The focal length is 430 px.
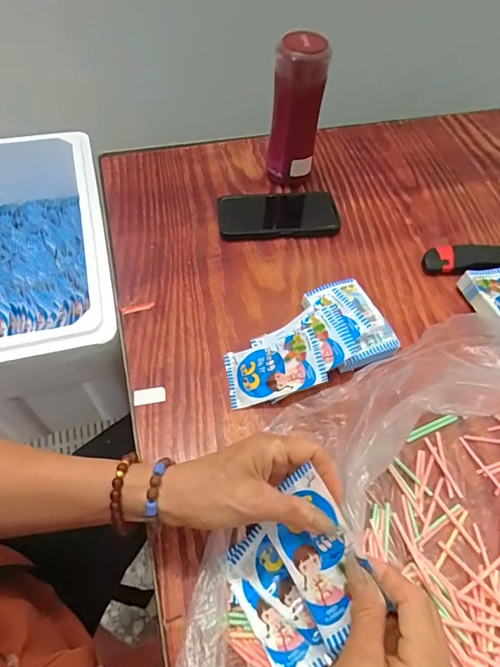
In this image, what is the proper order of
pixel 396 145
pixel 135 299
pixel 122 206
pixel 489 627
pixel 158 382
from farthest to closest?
pixel 396 145 → pixel 122 206 → pixel 135 299 → pixel 158 382 → pixel 489 627

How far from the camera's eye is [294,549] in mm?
317

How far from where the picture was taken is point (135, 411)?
1.461ft

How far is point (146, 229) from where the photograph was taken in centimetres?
60.5

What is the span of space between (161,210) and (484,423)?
49.2 centimetres

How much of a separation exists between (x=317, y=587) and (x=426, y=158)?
26.50 inches

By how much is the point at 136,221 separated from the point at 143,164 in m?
0.123

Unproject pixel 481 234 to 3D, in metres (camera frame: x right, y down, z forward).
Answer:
(0.333, -0.142, 0.619)

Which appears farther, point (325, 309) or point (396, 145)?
point (396, 145)

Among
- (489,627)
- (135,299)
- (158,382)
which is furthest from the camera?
(135,299)

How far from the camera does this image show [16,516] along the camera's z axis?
0.304m

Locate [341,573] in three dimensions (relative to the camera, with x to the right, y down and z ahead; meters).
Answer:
(0.063, 0.165, 0.296)

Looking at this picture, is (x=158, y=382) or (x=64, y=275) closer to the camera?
(x=158, y=382)

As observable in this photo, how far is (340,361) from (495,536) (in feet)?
0.679

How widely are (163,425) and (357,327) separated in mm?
231

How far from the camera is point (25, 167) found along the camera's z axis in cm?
70.5

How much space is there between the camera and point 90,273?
0.538 meters

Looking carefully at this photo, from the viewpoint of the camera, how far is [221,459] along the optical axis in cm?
31.1

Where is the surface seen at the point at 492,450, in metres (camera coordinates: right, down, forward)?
(0.242, 0.117, 0.430)

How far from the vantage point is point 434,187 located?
0.677 meters

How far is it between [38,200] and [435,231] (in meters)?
0.662

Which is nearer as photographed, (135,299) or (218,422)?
(218,422)

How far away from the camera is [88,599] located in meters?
0.505
